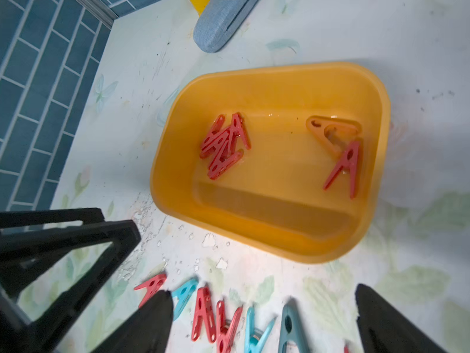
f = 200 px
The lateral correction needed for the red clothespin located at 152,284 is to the left.
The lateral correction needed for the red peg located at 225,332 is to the left.
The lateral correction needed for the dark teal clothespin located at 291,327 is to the right.
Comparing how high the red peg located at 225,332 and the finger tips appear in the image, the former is lower.
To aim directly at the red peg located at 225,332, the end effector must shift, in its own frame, down.
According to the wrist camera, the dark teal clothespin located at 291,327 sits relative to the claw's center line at 12.4 cm down.
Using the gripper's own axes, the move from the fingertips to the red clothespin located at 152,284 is 15.1 cm left, 15.9 cm down and 12.8 cm forward.
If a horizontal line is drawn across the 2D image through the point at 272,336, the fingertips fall above it.
